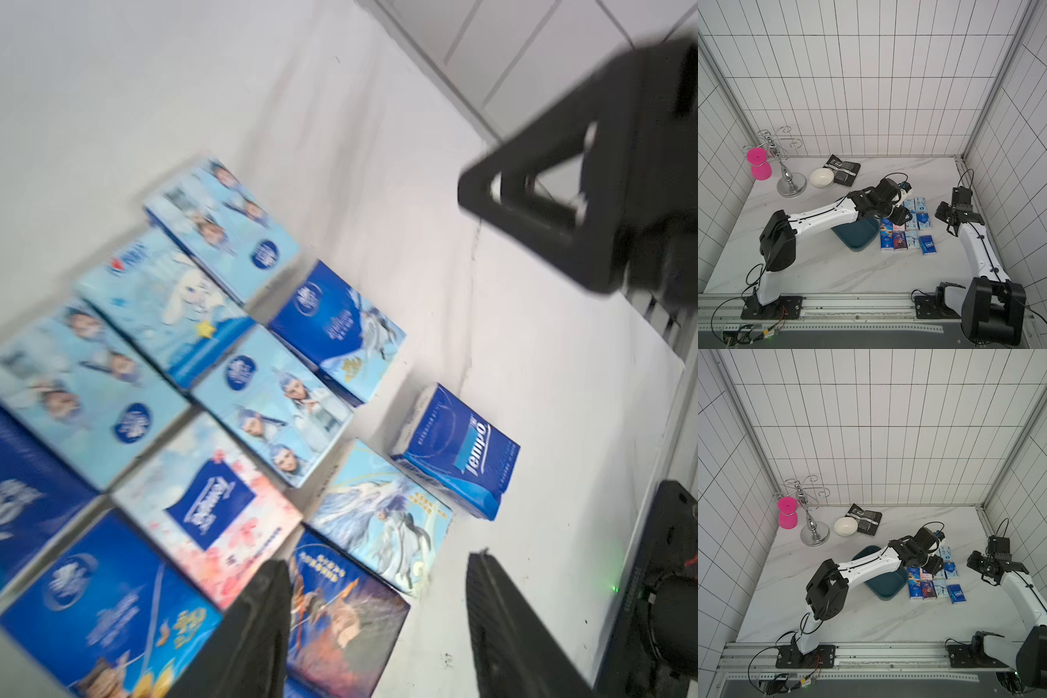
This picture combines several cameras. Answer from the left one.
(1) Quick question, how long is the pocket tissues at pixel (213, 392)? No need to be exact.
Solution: It comes to about 69 mm.
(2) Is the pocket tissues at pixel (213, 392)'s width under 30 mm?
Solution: no
